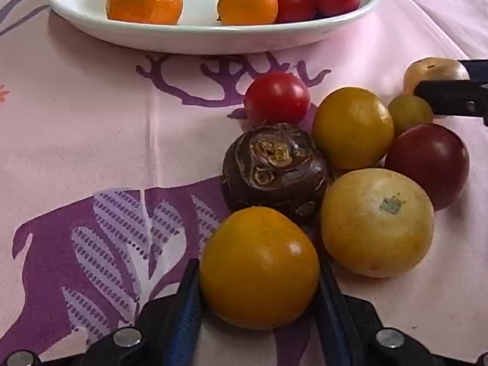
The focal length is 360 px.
What does the small orange fruit measure across? In centimetres, please. No need to be exact. Format: JSON
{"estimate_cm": 4}
please estimate depth for the small orange fruit
In centimetres, please. No need to be exact. Format: JSON
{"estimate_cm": 10}
